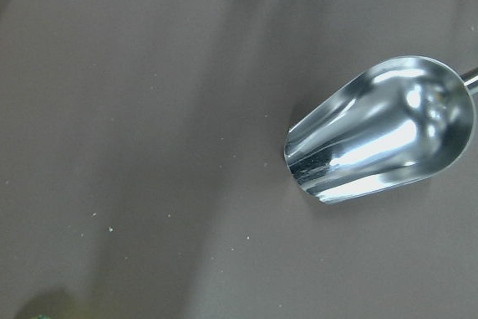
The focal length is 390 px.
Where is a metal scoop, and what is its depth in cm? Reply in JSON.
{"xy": [381, 131], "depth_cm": 31.8}
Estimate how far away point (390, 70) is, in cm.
31.8
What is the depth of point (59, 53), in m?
0.349
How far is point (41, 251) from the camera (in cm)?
32.9
